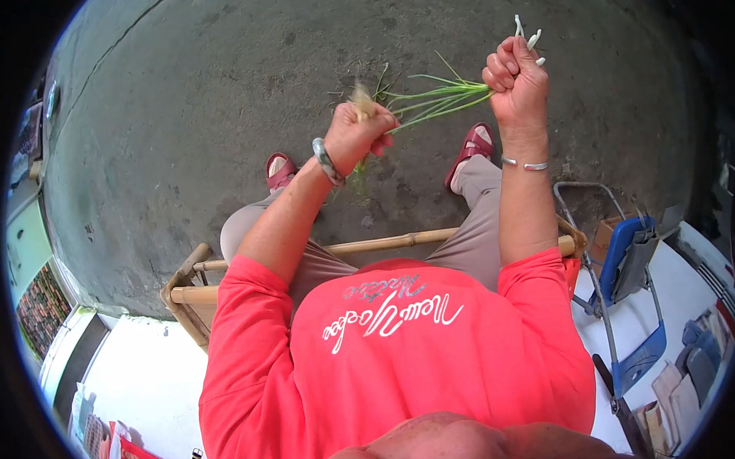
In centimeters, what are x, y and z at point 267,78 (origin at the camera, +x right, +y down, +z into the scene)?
(-30.7, -45.4, 58.4)

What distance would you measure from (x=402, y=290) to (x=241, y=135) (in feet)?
2.283

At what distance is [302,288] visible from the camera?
385 mm

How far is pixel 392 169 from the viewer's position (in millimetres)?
727

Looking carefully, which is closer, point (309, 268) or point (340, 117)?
point (340, 117)

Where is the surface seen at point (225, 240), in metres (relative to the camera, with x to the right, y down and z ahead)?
(-0.230, 0.017, 0.346)

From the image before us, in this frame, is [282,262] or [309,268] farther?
[309,268]

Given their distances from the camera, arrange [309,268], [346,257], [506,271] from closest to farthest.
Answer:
1. [506,271]
2. [309,268]
3. [346,257]

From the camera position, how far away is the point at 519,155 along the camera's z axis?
0.238 metres

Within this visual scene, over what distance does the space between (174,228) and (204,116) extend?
50.1 cm

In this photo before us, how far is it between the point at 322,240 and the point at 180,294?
1.722 ft

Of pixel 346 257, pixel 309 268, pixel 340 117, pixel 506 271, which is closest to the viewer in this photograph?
pixel 340 117

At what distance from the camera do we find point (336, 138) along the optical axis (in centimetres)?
27.2

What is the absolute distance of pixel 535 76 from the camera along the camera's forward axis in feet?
0.555

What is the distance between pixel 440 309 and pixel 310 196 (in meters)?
0.199

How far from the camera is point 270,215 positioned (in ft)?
0.938

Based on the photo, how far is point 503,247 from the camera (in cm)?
30.7

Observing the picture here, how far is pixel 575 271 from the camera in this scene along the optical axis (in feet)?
1.688

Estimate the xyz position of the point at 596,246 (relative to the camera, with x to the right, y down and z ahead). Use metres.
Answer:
(1.212, 0.085, 0.854)

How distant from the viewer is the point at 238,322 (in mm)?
226

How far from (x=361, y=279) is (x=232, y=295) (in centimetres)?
16.3

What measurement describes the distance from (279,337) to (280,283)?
3.04 inches
